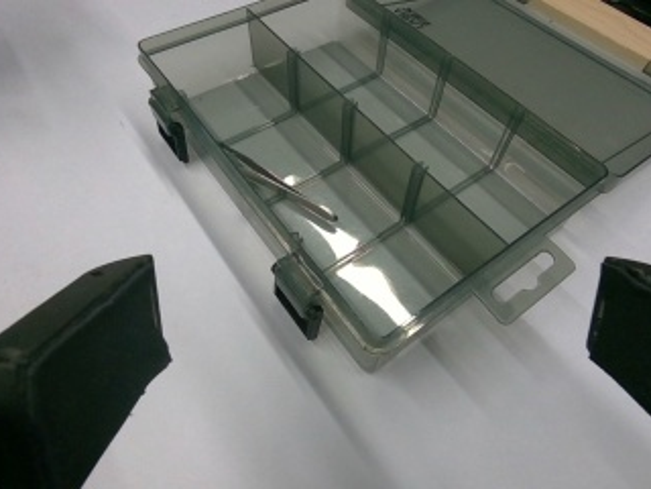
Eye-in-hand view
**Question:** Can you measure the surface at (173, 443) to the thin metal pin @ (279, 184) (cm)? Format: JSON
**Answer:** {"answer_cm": 12.4}

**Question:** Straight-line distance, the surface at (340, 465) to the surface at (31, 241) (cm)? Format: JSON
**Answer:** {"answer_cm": 17.2}

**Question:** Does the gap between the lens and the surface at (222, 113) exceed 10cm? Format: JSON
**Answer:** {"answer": true}

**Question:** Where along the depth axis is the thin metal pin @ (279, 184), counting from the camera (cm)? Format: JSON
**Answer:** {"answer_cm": 22.4}

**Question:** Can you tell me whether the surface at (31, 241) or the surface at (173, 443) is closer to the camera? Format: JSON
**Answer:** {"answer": "surface at (173, 443)"}

